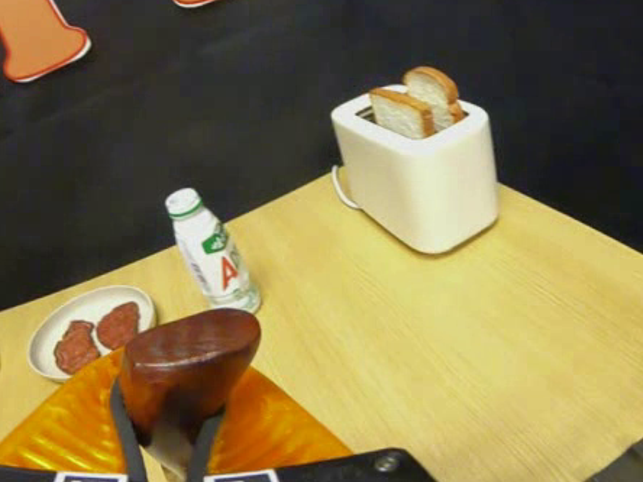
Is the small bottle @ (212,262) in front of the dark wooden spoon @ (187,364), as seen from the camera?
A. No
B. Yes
A. No

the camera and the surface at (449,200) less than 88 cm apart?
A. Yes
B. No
A. Yes

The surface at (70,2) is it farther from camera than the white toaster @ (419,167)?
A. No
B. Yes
B. Yes

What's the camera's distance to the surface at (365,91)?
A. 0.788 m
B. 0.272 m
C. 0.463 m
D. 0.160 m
A. 0.788 m

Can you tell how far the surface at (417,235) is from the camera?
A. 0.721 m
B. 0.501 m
B. 0.501 m

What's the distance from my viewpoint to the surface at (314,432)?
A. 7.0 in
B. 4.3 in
B. 4.3 in

